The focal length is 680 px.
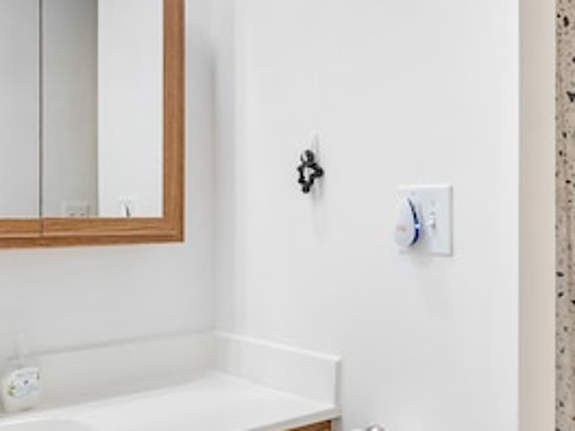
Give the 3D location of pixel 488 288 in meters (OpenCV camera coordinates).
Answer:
(0.37, 0.13, 1.21)

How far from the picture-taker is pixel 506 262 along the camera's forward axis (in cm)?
118

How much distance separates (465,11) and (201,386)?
108cm

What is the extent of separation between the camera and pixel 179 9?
1.78 m

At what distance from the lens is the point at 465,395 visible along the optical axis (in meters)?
1.25

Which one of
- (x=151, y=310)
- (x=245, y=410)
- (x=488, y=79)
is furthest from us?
(x=151, y=310)

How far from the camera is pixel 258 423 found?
4.52 feet

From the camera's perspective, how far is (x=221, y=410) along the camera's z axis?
58.5 inches

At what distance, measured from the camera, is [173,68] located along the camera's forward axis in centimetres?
176

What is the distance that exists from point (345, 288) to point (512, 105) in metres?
0.55

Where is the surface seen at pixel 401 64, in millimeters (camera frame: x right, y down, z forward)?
(237, -308, 1372)

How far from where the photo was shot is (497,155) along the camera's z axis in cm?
119

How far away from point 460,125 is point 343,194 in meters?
0.34

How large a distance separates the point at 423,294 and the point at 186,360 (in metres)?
0.77

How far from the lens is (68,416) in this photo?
1.49m

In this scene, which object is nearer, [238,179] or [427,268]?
[427,268]

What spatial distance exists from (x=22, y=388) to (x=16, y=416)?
0.06m

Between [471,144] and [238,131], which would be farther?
[238,131]

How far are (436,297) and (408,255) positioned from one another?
10 centimetres

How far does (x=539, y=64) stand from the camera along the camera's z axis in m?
1.21

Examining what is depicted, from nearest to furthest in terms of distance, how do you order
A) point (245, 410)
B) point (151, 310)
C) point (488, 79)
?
point (488, 79) < point (245, 410) < point (151, 310)

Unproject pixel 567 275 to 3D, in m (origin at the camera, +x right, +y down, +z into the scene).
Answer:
(0.63, 0.13, 1.46)

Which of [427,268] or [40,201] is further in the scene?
[40,201]
